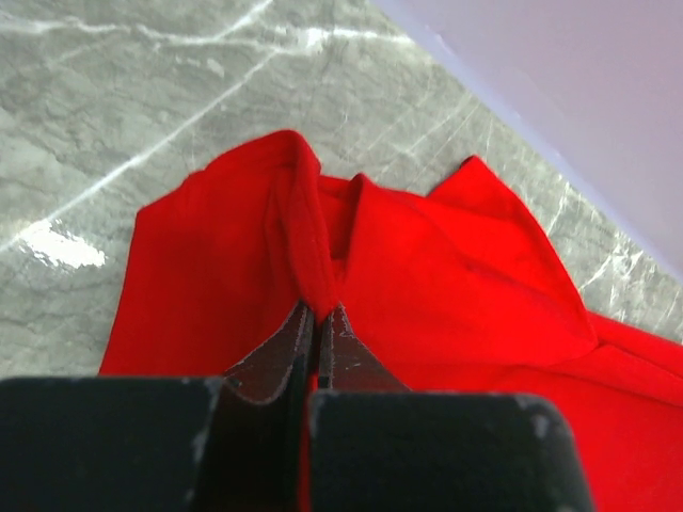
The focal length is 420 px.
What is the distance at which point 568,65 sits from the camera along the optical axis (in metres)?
0.232

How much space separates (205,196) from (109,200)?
38 mm

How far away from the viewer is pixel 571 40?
0.716 ft

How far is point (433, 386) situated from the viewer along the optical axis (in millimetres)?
231

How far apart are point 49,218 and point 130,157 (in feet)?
0.127

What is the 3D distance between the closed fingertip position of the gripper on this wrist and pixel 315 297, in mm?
6

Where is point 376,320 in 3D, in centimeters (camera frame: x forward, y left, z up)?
(20.7, -1.8, -3.1)

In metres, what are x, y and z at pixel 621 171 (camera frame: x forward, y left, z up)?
(0.289, -0.197, 0.061)

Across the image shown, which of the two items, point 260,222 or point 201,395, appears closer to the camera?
point 201,395

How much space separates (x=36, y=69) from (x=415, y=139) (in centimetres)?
18.0

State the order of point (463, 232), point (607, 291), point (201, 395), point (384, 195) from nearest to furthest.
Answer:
point (201, 395) → point (384, 195) → point (463, 232) → point (607, 291)

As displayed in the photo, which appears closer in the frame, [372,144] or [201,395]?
[201,395]

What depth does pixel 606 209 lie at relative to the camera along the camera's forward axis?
324mm

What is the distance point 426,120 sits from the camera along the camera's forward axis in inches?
9.65

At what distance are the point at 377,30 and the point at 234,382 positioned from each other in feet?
0.724

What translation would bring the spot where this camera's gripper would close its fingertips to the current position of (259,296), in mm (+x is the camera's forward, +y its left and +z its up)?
(39, 30, 1)

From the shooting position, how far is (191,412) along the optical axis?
0.033m

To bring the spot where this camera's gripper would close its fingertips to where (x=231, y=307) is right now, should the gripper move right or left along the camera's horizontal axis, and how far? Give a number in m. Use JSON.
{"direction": "left", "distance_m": 0.042}

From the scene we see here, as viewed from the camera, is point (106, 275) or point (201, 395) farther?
point (106, 275)

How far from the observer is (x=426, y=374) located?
22.8 centimetres

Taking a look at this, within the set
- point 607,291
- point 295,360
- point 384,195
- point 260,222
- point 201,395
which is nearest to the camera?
point 201,395

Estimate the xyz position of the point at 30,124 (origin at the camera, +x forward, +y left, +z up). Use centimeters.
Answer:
(15.7, 11.8, 5.1)

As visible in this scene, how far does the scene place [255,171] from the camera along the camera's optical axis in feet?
0.635

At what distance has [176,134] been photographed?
0.181 m

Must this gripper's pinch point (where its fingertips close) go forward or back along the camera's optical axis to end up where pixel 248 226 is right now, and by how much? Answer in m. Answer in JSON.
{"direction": "forward", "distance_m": 0.040}

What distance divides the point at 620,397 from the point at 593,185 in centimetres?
16.0

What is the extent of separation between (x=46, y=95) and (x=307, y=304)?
0.131 metres
